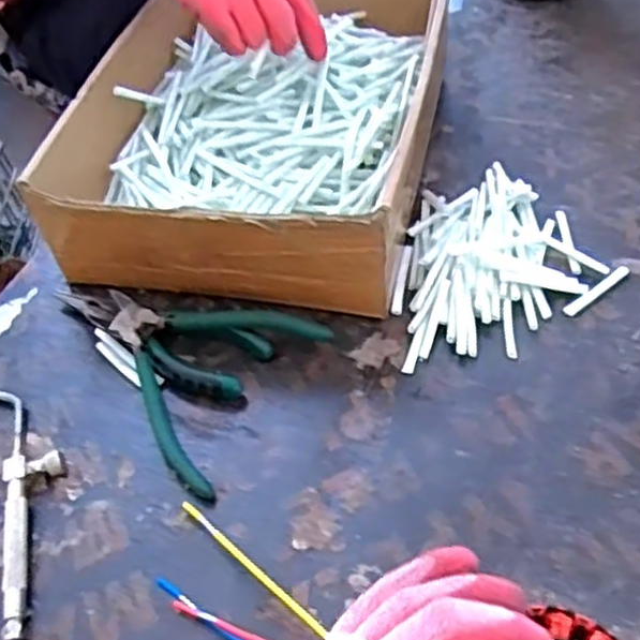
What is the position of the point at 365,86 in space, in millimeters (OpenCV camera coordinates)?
(35, -182, 603)

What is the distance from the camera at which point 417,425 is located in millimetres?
455

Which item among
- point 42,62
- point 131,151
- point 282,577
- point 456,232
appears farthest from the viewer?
point 42,62

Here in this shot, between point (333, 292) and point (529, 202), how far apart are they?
0.174m

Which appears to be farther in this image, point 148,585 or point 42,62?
point 42,62

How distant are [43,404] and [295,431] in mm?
161

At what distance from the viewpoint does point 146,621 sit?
0.396m

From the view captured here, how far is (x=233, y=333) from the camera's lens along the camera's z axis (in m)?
0.509

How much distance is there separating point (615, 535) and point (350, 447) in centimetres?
14.8

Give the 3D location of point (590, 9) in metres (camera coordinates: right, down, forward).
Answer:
(0.265, -0.305, 0.752)

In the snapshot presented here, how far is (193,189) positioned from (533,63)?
1.124 feet

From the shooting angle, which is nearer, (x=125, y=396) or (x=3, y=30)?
(x=125, y=396)

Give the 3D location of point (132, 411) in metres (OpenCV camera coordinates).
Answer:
(-0.114, 0.055, 0.475)

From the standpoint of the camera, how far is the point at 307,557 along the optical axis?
40.8 centimetres

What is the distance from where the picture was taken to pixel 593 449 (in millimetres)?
430

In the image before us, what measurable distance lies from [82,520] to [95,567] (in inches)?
1.25

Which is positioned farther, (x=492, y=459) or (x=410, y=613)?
(x=492, y=459)

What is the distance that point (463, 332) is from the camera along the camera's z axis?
48.9cm

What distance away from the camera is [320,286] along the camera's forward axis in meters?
0.485

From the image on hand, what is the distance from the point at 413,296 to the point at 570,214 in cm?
14.1

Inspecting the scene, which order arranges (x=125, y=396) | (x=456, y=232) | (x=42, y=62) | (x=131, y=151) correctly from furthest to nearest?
(x=42, y=62) > (x=131, y=151) > (x=456, y=232) > (x=125, y=396)

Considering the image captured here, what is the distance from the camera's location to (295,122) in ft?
1.925

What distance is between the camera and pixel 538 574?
39.0 cm
